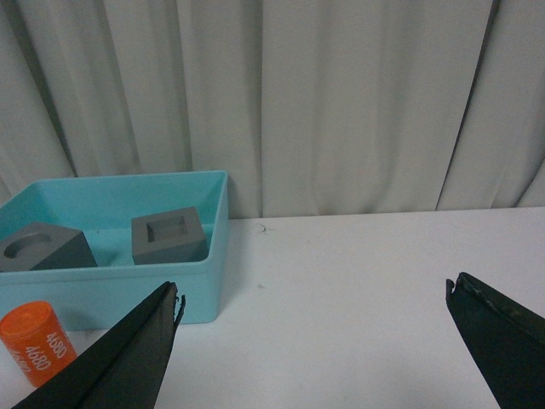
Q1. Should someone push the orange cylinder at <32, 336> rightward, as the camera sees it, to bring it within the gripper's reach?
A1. yes

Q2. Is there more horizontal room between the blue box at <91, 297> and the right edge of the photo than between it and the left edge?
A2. yes

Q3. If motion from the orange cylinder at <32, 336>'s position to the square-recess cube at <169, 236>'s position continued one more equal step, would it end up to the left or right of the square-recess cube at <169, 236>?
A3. right

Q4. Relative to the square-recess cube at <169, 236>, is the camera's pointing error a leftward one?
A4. no

